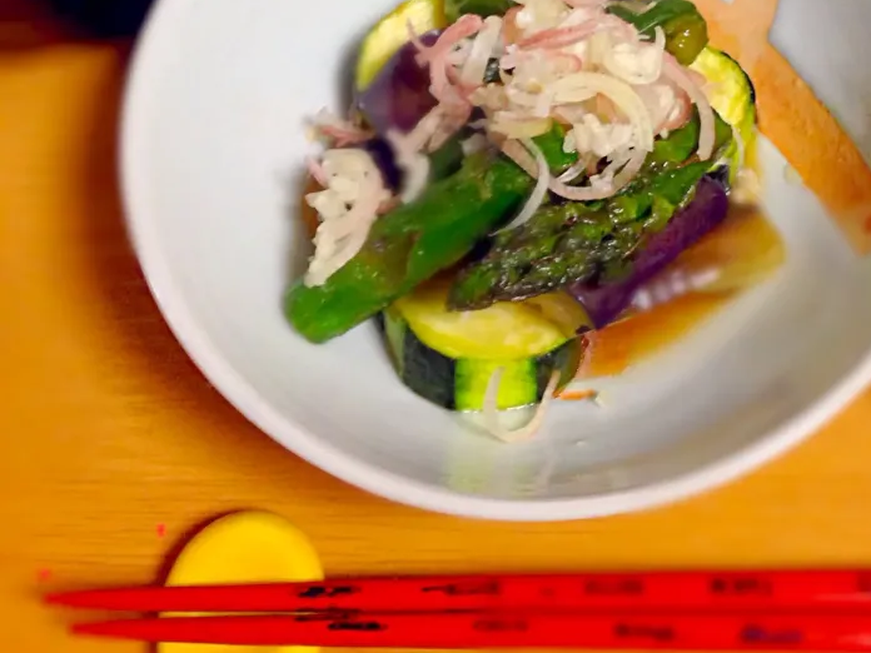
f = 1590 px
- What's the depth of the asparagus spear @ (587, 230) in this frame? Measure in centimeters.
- The depth is 30.0 cm.
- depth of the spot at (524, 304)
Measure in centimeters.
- The depth is 30.3 cm.
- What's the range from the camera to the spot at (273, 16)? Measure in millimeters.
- Roughly 327 mm.
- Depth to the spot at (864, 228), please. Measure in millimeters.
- 313 mm.
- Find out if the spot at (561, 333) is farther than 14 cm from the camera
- Yes
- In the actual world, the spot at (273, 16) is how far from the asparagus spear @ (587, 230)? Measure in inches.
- Best guess: 3.2 in.
